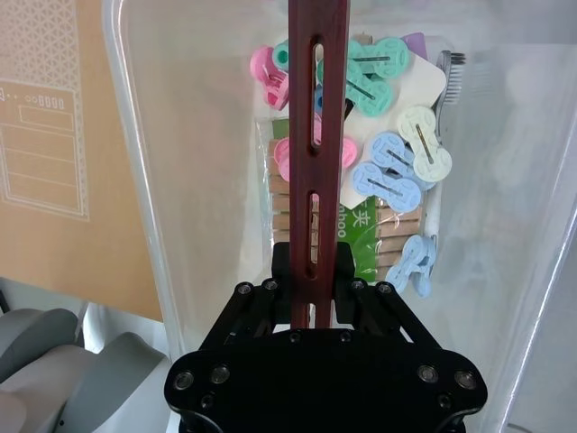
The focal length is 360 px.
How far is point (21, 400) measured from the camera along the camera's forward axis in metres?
0.467

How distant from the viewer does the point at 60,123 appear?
0.442 m

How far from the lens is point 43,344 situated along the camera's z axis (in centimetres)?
56.7

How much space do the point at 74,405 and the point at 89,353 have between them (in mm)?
135

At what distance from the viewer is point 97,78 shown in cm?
41.2

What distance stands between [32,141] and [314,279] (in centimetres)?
47.6

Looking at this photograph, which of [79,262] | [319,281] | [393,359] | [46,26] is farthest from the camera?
[79,262]

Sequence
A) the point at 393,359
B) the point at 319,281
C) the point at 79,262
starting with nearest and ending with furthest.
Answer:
the point at 393,359, the point at 319,281, the point at 79,262

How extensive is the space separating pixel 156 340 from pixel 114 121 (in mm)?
440

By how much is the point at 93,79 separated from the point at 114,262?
0.237 metres

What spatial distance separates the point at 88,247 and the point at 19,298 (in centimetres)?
83.5

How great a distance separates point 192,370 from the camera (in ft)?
0.358

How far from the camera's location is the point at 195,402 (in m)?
0.100

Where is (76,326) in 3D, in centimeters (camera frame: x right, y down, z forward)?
(-37.7, 19.5, 62.7)

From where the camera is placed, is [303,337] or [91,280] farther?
[91,280]

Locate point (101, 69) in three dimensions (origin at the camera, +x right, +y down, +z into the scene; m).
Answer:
(-0.216, -0.172, 0.408)

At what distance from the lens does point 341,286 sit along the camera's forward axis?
0.510 ft

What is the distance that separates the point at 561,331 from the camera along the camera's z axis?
35.67 inches

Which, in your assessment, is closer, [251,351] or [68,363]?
[251,351]

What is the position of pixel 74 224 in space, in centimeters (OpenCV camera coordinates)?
(-29.3, 1.0, 48.5)

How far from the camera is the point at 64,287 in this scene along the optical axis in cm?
52.4

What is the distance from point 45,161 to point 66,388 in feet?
1.052

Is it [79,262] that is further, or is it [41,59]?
[79,262]
